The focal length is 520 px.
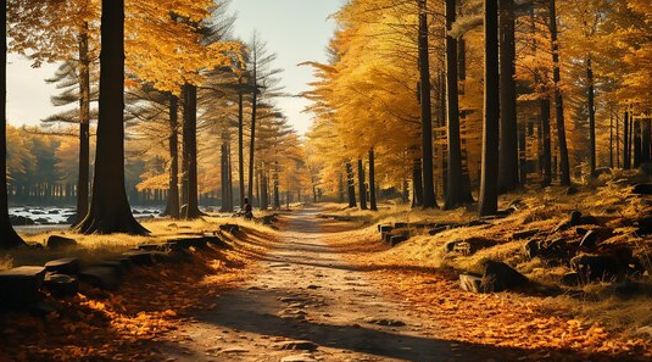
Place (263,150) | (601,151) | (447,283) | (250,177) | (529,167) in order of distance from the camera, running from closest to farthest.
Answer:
(447,283), (250,177), (263,150), (529,167), (601,151)

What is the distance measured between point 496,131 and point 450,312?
8280mm

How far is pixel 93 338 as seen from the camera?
5245 mm

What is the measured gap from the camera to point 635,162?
29.2 meters

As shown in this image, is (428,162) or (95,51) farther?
(428,162)

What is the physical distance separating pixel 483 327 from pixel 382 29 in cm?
1729

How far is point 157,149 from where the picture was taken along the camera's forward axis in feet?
86.5

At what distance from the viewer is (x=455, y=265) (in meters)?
10.1

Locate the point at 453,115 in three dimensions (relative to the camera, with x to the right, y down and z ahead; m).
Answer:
(4.34, -2.23, 17.86)

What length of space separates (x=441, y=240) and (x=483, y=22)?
6.73 meters

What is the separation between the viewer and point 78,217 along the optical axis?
815 inches

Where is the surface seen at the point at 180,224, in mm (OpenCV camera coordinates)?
(-5058, 1531, 17892)

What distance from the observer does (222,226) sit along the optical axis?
678 inches

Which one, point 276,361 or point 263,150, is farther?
point 263,150

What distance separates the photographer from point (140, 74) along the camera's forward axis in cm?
1568

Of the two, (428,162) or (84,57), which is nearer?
(84,57)

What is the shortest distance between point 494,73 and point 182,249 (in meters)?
9.25

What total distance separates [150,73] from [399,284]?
34.3ft

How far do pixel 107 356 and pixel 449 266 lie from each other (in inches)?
277

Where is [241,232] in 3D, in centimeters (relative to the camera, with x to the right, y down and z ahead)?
(-301, 183, 1843)

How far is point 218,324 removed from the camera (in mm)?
6086

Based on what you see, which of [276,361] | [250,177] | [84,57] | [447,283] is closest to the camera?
[276,361]

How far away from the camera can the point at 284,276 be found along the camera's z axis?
10.2 metres
